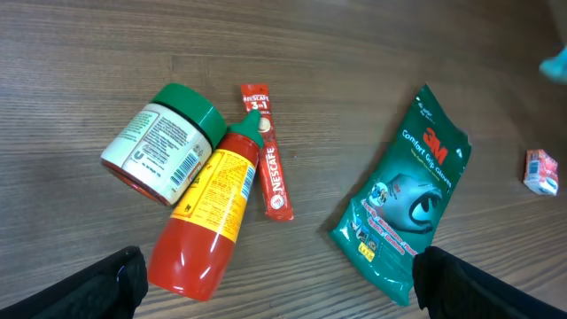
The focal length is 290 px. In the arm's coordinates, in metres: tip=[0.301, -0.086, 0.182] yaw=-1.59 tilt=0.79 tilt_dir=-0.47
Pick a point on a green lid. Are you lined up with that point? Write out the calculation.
Green lid: pixel (178, 97)
Going straight down, the gripper lands at: (209, 243)
Gap right in the image ≈ -0.033 m
Gap up in the image ≈ 0.110 m
Image right, in the arm's axes = (cos(yaw), sin(yaw)) = (cos(-1.59), sin(-1.59)) = (-0.019, -1.000)
Image up, in the arm's axes = (-sin(yaw), cos(yaw)) = (1.000, -0.019)
Move = gap right · image right + gap up · image up = -0.033 · (-0.019, -1.000) + 0.110 · (1.000, -0.019) = (0.111, 0.031) m
New position = tip + move = (0.301, -0.086) + (0.111, 0.031) = (0.412, -0.055) m
Distance to move = √(0.111² + 0.031²) = 0.115 m
Lined up (within 0.02 m)? 0.115 ≥ 0.02, so no
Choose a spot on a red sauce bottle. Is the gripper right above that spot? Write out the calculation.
Red sauce bottle: pixel (191, 253)
Going straight down, the gripper lands at: (209, 243)
Gap right in the image ≈ -0.013 m
Gap up in the image ≈ -0.007 m
Image right, in the arm's axes = (cos(yaw), sin(yaw)) = (cos(-1.59), sin(-1.59)) = (-0.019, -1.000)
Image up, in the arm's axes = (-sin(yaw), cos(yaw)) = (1.000, -0.019)
Move = gap right · image right + gap up · image up = -0.013 · (-0.019, -1.000) + (-0.007) · (1.000, -0.019) = (-0.007, 0.013) m
New position = tip + move = (0.301, -0.086) + (-0.007, 0.013) = (0.294, -0.073) m
Distance to move = √((-0.007)² + 0.013²) = 0.015 m
Lined up (within 0.02 m)? 0.015 < 0.02, so yes
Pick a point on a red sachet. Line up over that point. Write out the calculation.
Red sachet: pixel (254, 91)
Going straight down, the gripper lands at: (209, 243)
Gap right in the image ≈ 0.046 m
Gap up in the image ≈ 0.159 m
Image right, in the arm's axes = (cos(yaw), sin(yaw)) = (cos(-1.59), sin(-1.59)) = (-0.019, -1.000)
Image up, in the arm's axes = (-sin(yaw), cos(yaw)) = (1.000, -0.019)
Move = gap right · image right + gap up · image up = 0.046 · (-0.019, -1.000) + 0.159 · (1.000, -0.019) = (0.158, -0.049) m
New position = tip + move = (0.301, -0.086) + (0.158, -0.049) = (0.459, -0.135) m
Distance to move = √(0.158² + (-0.049)²) = 0.165 m
Lined up to begin with (within 0.02 m)? 0.165 ≥ 0.02, so no
